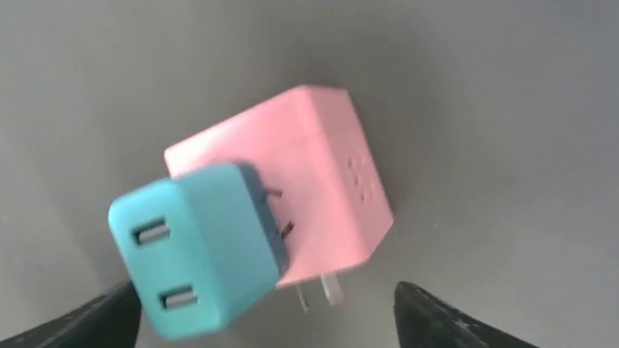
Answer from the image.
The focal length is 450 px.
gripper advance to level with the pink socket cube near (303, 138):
2.9 cm
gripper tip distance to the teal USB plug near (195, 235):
4.8 cm
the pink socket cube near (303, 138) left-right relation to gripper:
right
